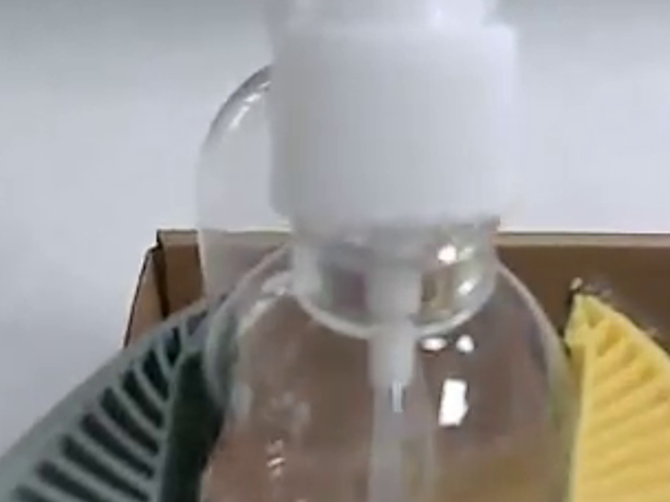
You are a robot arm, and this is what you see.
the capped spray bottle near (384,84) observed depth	10 centimeters
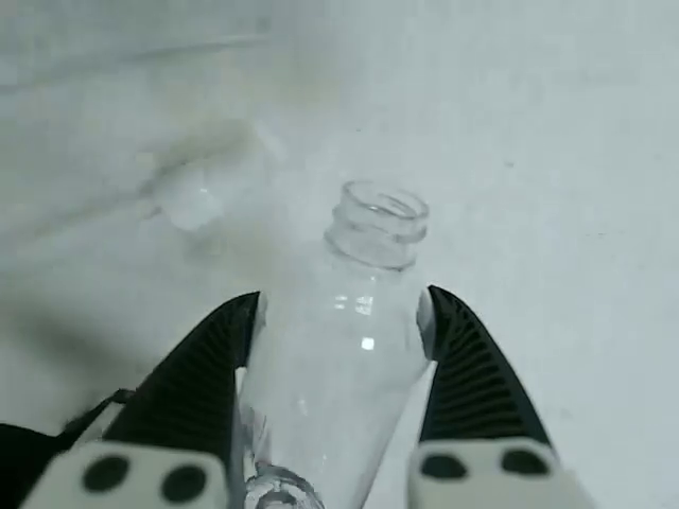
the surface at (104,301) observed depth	22 centimeters
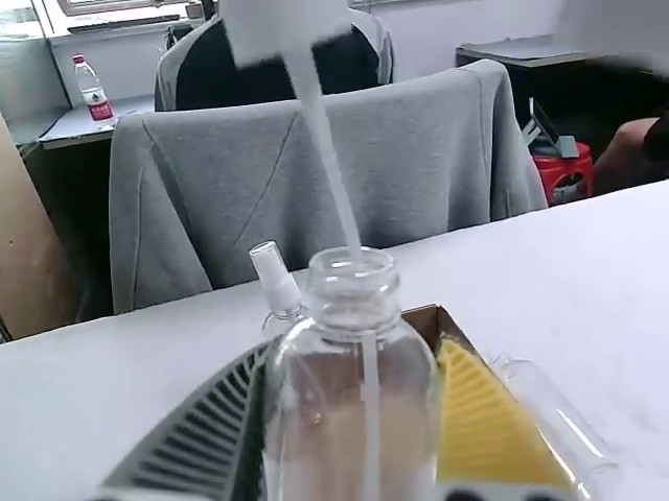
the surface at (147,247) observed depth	59 centimeters
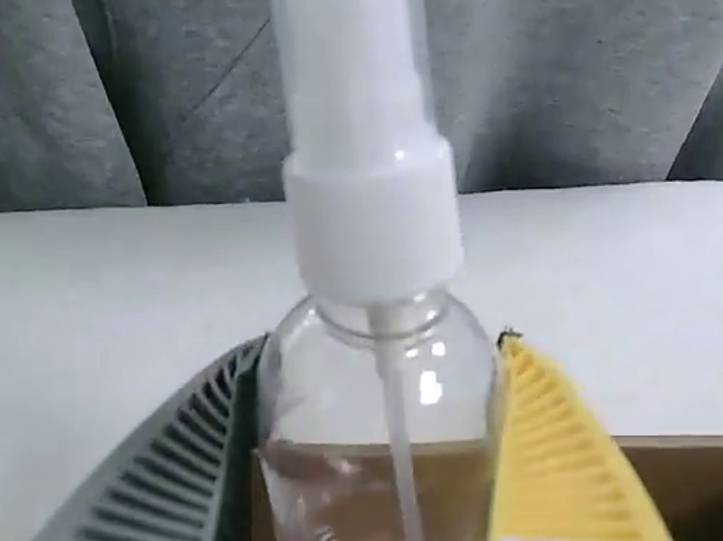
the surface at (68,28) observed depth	33 centimeters
